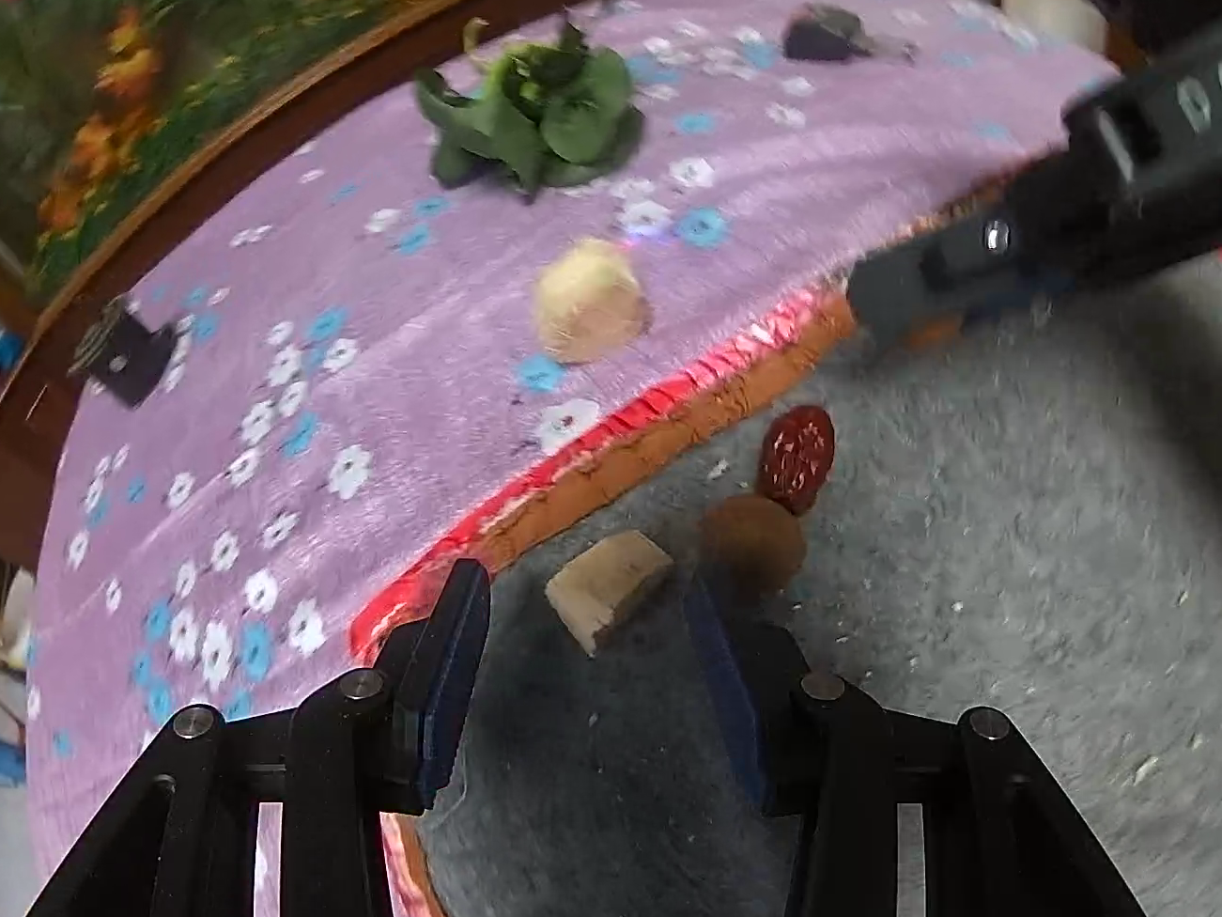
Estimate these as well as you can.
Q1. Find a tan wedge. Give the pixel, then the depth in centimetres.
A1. (610, 590), 12.9 cm

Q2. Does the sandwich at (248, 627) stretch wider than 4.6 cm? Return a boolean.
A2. I can't tell, because I don't see any sandwich.

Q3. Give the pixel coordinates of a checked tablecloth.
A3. I'd need a view that shows the checked tablecloth, and this one doesn't.

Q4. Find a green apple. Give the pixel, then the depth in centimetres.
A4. This photo doesn't show any green apple.

